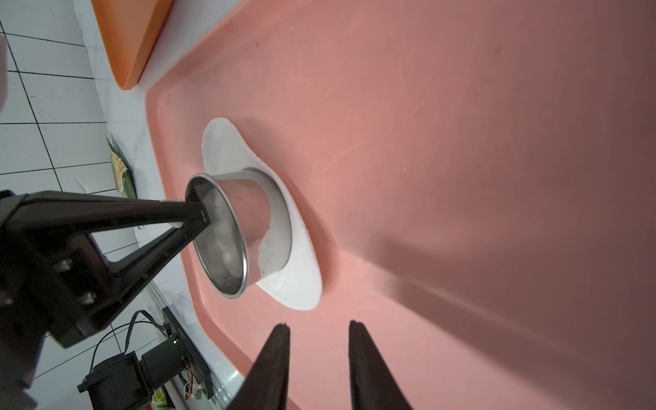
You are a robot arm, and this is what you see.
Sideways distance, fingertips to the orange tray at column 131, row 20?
Left 0.205 m

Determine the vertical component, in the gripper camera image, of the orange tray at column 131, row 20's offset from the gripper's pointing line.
Up 0.144 m

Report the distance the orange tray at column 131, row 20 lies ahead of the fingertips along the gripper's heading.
0.236 m

